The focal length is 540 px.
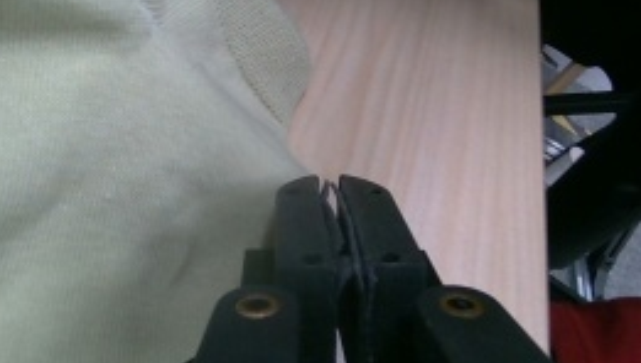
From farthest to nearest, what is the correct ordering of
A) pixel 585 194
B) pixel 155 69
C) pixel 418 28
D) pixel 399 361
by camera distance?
1. pixel 585 194
2. pixel 418 28
3. pixel 155 69
4. pixel 399 361

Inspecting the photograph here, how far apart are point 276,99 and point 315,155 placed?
0.059ft

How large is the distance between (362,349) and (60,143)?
0.198ft

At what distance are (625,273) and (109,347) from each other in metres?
1.399

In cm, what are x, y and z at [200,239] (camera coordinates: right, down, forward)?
(-2.2, 1.1, 9.5)

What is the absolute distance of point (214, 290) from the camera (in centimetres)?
9.4

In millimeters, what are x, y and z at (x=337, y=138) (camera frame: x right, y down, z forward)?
(4, -11, 143)

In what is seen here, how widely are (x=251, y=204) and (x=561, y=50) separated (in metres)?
1.410

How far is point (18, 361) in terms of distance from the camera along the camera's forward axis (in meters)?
0.073

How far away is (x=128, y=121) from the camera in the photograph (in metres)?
0.096

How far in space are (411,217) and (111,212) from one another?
8.1 centimetres

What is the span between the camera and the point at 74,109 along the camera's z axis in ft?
0.302

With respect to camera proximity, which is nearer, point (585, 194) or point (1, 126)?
point (1, 126)

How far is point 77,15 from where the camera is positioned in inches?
3.78

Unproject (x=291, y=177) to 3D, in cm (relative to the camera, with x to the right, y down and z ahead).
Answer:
(-0.6, -0.1, 11.2)

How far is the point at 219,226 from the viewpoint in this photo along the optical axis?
98 millimetres

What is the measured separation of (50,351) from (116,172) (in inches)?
1.25

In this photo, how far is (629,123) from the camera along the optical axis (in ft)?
1.114

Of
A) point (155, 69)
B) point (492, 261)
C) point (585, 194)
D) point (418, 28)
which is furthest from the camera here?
point (585, 194)

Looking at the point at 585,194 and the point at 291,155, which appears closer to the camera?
the point at 291,155

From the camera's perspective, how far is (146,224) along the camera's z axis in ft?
0.299

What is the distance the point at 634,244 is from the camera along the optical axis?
1.340 metres

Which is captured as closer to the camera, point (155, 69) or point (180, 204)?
point (180, 204)
